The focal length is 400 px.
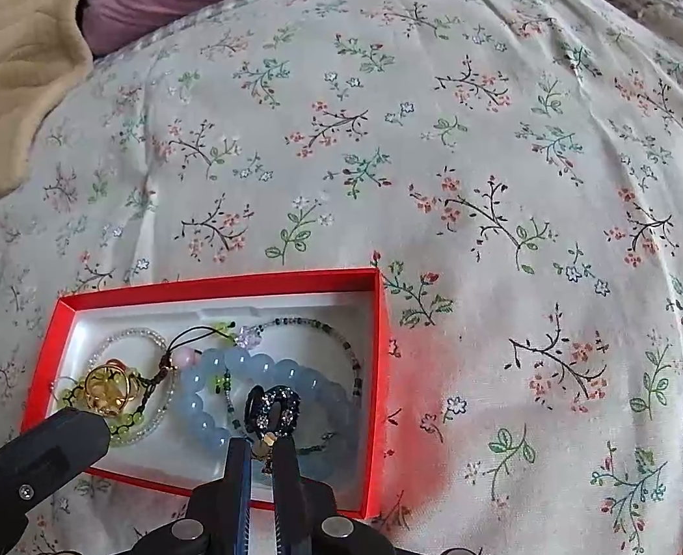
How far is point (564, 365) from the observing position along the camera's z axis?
0.17 m

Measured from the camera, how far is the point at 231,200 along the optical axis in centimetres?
26.1

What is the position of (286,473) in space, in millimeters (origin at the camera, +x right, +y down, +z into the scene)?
(-13, 49, 91)

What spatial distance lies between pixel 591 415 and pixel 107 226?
1.131 ft

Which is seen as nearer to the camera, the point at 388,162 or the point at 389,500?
the point at 389,500

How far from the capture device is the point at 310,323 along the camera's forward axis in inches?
6.60

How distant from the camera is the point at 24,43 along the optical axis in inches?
14.45

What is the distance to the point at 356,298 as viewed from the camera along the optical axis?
165mm

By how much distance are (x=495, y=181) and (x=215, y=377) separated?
188 millimetres

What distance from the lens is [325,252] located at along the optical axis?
227 millimetres

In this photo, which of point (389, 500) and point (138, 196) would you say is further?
point (138, 196)

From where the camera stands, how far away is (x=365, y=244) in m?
0.22

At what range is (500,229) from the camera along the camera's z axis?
208mm

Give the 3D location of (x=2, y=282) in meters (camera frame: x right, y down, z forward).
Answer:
(-0.346, -0.011, 0.306)

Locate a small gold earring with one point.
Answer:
[265, 442]

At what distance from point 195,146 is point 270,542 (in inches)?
10.88

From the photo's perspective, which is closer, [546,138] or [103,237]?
[546,138]

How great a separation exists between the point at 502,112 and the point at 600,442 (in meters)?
0.21

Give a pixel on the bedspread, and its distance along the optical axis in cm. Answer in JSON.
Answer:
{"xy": [535, 202], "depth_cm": 21.1}
